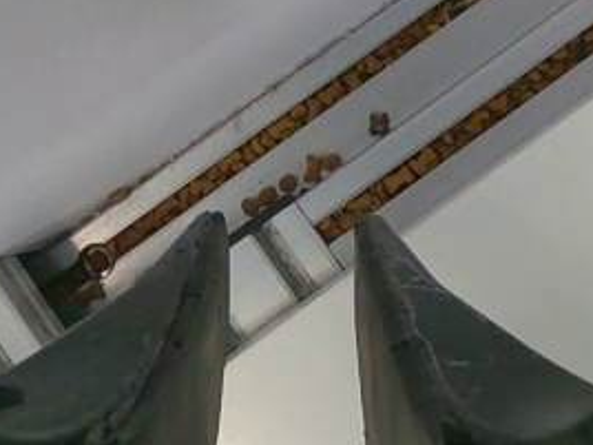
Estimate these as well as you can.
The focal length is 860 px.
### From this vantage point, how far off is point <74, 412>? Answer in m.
0.070 metres

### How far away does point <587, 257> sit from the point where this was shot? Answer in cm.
27.6 centimetres

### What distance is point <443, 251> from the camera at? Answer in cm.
27.7 centimetres

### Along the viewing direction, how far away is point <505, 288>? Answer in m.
0.277 metres

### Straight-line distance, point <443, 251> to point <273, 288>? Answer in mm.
58 millimetres

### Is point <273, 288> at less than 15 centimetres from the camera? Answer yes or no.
no

